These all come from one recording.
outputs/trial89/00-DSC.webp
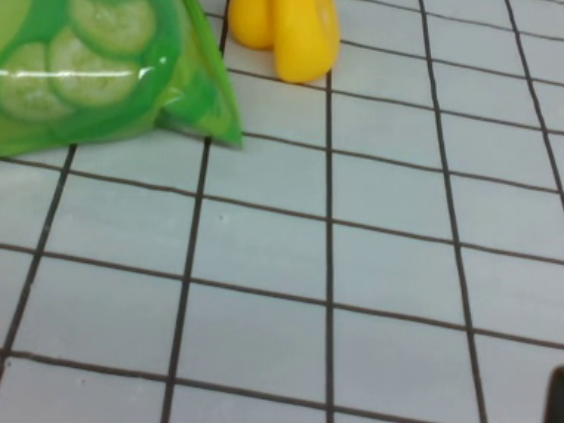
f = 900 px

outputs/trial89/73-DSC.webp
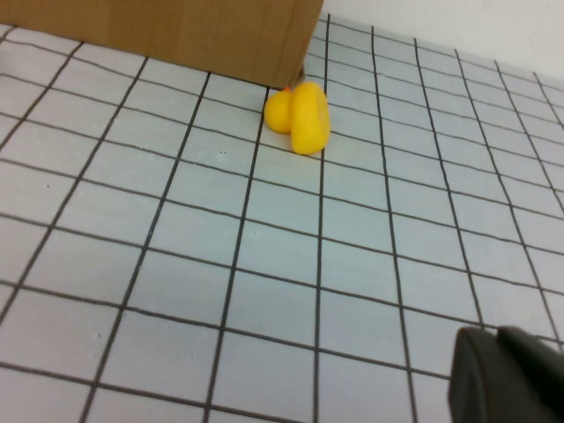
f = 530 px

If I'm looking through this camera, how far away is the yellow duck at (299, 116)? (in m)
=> 0.363m
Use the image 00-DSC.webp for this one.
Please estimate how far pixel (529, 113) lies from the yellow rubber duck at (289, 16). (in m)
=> 0.121m
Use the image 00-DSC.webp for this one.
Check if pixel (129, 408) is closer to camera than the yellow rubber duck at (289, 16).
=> yes
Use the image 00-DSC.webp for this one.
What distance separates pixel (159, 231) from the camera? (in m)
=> 0.306m
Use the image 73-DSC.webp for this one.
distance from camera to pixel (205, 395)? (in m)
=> 0.237m
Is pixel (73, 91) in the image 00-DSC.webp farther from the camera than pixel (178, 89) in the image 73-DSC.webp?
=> no
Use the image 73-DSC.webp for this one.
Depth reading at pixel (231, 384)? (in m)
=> 0.244m
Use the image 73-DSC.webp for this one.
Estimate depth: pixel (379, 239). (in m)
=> 0.339m
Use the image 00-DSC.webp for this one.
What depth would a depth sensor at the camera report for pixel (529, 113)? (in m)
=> 0.406m
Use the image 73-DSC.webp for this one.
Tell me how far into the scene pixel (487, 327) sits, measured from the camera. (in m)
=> 0.309m
